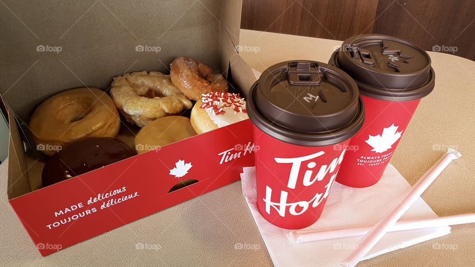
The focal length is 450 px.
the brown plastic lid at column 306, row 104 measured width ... 3.4 inches
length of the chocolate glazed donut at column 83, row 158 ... 3.3 inches
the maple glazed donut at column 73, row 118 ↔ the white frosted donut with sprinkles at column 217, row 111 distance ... 7.0 inches
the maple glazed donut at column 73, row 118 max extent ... 3.7 inches
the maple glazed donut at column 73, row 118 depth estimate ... 20.2 inches
